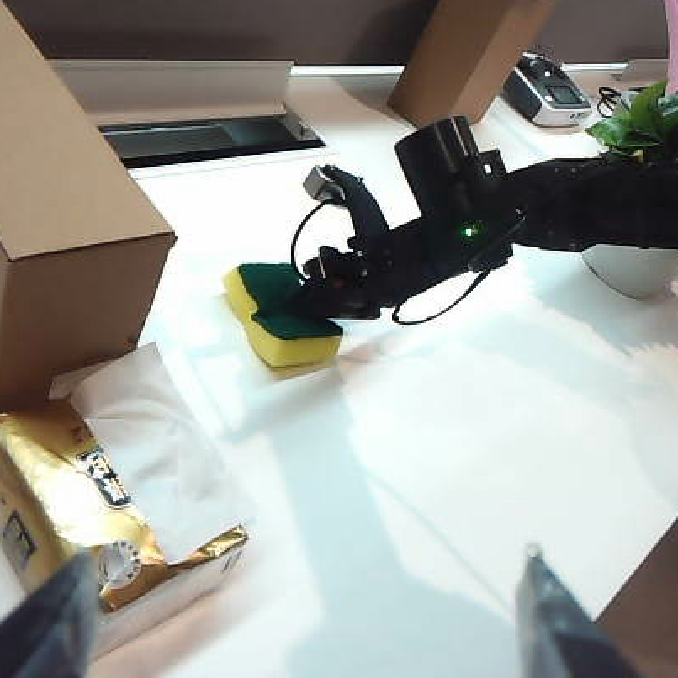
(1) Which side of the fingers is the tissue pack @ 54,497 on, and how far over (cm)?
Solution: 16.6cm to the left.
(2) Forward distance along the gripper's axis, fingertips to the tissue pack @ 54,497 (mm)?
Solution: It's 233mm.
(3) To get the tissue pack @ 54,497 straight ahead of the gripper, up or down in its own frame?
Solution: Move the gripper down.
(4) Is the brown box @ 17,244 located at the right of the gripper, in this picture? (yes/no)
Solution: no
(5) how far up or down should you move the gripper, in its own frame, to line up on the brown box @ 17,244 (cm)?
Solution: It's 8.7cm down.
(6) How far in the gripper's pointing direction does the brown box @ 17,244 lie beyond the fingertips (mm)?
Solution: 266mm along the approach axis.
